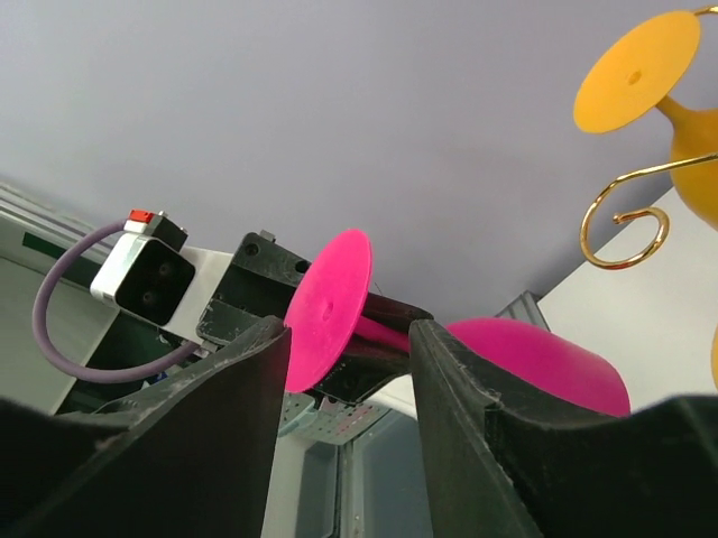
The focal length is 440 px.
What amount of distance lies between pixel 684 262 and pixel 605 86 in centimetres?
38.1

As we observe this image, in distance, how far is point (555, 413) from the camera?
66mm

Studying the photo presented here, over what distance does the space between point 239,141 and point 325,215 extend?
16.0cm

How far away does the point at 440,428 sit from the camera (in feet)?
0.323

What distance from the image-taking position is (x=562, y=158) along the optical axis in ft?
1.987

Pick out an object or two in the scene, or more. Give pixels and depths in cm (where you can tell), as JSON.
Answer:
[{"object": "pink bowl", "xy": [540, 360], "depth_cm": 21.8}, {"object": "gold curl", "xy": [623, 230]}, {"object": "orange glass", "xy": [634, 72]}]

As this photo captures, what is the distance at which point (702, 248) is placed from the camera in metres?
0.523

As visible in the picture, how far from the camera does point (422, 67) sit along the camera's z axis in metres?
0.530

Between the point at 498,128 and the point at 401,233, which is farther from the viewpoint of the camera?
the point at 401,233

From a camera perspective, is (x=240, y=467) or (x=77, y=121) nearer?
(x=240, y=467)

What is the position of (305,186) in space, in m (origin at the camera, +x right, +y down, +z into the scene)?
(-0.072, -0.113, 0.628)

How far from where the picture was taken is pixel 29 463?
3.6 centimetres

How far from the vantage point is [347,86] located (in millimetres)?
543

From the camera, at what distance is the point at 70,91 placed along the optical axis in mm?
546

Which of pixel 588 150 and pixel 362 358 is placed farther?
pixel 588 150

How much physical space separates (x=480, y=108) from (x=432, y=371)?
20.82 inches

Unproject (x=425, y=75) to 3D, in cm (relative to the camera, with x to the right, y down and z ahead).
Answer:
(8.5, -23.3, 53.6)

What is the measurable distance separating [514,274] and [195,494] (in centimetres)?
72.8
